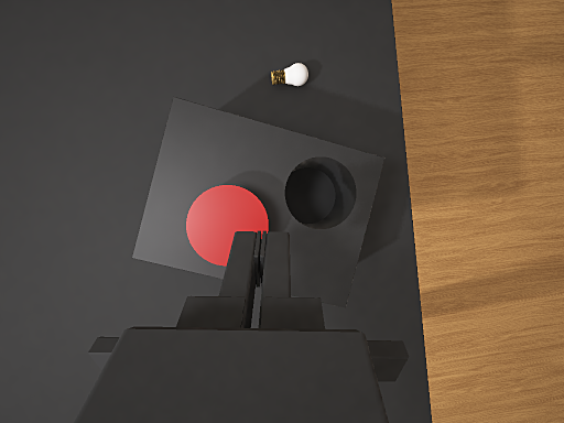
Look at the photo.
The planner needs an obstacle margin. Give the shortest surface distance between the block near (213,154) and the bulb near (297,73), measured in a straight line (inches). 2.1
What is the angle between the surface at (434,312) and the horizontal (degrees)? 0
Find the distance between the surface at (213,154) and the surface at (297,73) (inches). 4.6
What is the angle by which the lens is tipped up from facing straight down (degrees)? 5
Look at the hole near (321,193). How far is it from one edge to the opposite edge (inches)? 2.1
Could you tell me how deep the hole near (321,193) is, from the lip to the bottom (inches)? 2.2
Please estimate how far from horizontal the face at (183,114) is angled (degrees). 0
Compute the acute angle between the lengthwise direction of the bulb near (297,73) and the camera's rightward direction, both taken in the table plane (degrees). 10
